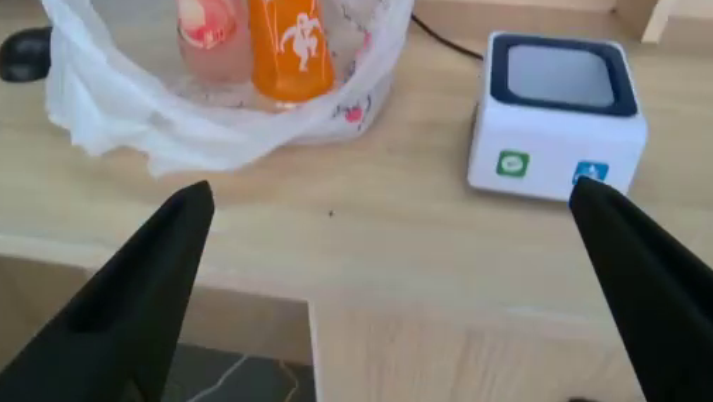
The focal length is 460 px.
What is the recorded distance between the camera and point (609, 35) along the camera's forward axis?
533mm

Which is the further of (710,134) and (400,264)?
(710,134)

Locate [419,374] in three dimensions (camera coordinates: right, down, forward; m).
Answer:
(0.044, 0.121, 0.318)

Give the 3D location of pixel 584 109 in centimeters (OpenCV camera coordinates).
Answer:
(13.8, -5.5, 28.1)

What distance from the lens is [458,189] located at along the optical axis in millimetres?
319

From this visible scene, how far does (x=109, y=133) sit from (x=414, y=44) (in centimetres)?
32.8

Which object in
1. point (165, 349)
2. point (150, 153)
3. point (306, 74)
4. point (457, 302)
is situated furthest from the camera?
point (306, 74)

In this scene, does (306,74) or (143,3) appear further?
(143,3)

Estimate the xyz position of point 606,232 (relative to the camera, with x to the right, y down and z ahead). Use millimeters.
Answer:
(60, 8, 109)

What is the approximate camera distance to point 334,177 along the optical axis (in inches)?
12.84

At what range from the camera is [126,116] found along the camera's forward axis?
313 mm

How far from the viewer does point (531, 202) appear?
12.22 inches

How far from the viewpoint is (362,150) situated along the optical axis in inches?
13.87

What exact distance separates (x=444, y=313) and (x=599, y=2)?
1.772 ft

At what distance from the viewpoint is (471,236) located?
286 millimetres

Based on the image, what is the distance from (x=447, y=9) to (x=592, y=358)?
1.564 feet

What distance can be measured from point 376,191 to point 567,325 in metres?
0.142

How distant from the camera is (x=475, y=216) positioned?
299 mm

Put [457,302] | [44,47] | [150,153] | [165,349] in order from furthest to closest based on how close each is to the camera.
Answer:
[44,47] → [150,153] → [457,302] → [165,349]

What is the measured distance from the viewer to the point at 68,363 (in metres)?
0.069

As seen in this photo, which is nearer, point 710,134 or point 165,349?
point 165,349

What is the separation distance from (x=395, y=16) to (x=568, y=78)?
0.131 m

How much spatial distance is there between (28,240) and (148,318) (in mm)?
249
